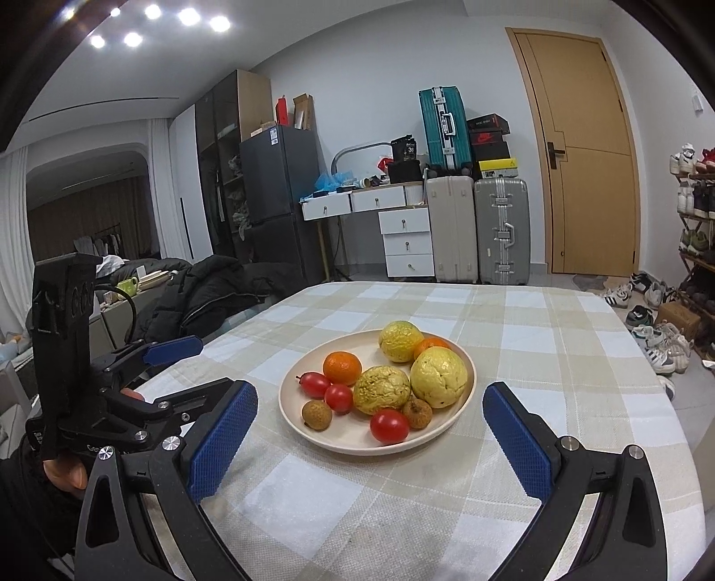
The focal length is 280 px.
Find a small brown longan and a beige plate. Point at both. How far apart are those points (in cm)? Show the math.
Small brown longan: at (316, 412), depth ≈ 23.5 cm
Beige plate: at (348, 434), depth ≈ 23.2 cm
Difference in the image plane ≈ 3.6 cm
Depth difference = 23.5 − 23.2 = 0.3 cm
Straight-line distance = √(difference in the image plane² + depth difference²) = √(3.6² + 0.3²) = 3.6 cm
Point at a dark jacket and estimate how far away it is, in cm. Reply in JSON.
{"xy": [219, 287], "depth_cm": 82.9}
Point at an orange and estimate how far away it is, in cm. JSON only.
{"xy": [341, 366], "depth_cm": 29.0}
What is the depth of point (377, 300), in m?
0.585
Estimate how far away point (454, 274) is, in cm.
234.9
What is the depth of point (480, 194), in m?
2.037
